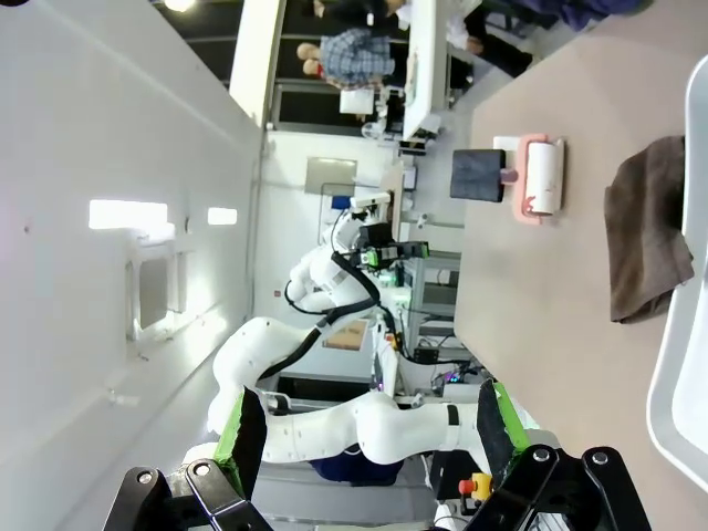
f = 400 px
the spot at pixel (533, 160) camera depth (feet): 1.8
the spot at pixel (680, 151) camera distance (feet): 0.9
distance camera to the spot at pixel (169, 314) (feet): 10.5
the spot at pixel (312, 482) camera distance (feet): 12.3
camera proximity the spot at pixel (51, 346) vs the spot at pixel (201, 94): spot at pixel (51, 346)
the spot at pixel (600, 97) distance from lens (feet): 1.4
